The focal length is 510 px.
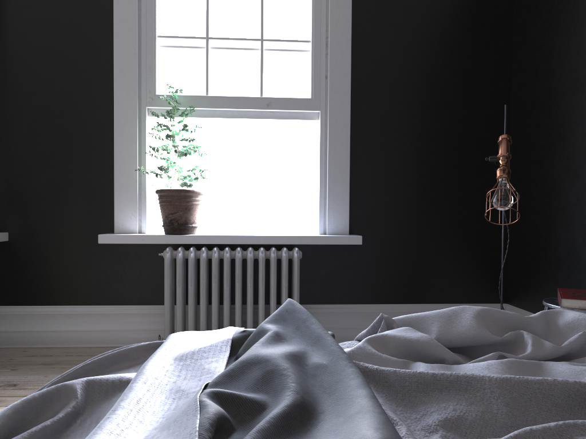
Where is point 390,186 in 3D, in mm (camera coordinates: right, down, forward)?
(811, -358, 4220)

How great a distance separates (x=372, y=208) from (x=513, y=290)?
1.35 m

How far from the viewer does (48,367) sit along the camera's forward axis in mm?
3508

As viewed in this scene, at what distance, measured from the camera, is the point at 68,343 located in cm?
403

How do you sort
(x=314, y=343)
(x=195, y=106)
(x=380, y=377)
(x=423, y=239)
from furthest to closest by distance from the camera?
(x=423, y=239), (x=195, y=106), (x=314, y=343), (x=380, y=377)

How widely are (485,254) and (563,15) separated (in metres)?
1.89

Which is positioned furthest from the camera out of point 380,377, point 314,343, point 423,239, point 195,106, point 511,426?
point 423,239

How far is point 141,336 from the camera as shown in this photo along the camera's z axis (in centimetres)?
407

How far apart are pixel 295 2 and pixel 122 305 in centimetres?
280

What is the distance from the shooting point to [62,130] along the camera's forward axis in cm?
401

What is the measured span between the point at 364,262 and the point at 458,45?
1965 millimetres

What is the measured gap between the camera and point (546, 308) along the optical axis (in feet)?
7.94

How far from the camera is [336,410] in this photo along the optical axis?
3.17ft

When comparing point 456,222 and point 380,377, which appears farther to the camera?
point 456,222

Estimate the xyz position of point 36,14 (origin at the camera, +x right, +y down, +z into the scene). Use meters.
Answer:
(-2.00, -1.69, 3.97)

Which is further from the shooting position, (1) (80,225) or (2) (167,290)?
(1) (80,225)

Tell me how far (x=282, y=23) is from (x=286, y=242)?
1.74 meters

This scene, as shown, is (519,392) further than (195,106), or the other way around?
(195,106)

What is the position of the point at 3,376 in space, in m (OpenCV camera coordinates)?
(-1.89, 0.96, 3.31)

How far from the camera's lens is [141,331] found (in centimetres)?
408

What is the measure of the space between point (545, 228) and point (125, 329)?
3330mm

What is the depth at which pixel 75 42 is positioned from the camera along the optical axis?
13.1 ft

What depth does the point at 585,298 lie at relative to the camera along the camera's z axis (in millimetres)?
2260
